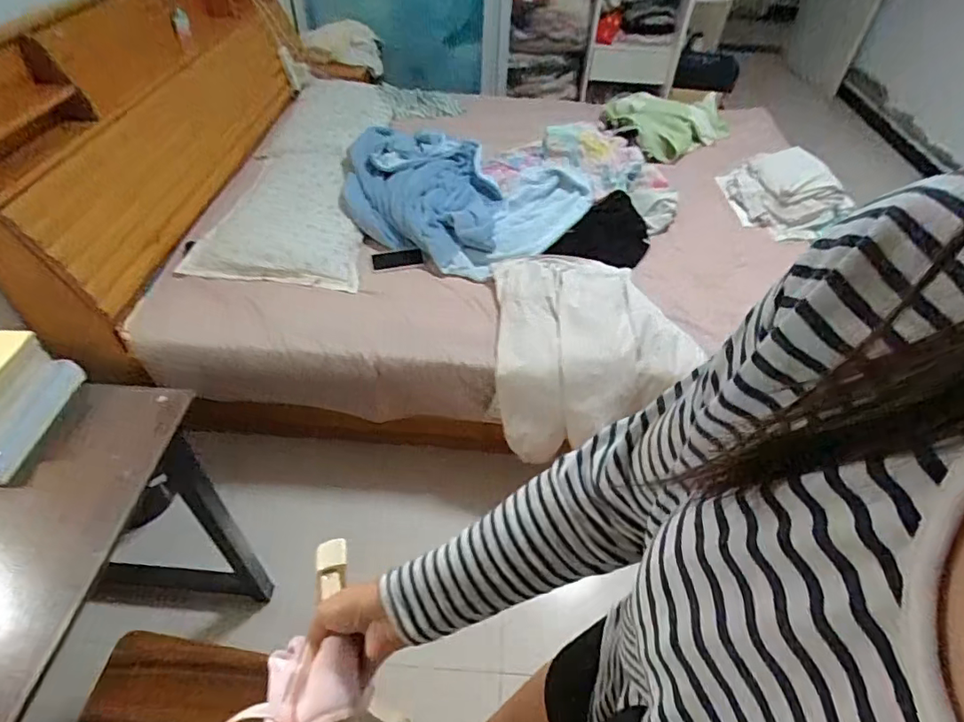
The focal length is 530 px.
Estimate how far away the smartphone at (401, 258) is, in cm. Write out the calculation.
Opposite edges: (371, 262), (423, 256)
True span across the view ≈ 15.8 cm
Span in the image = √((423 − 371)² + (262 − 256)²) = 52 px
Distance = focal length × true span ÷ span in the image = 530 × 15.8 ÷ 52 = 161.0 cm
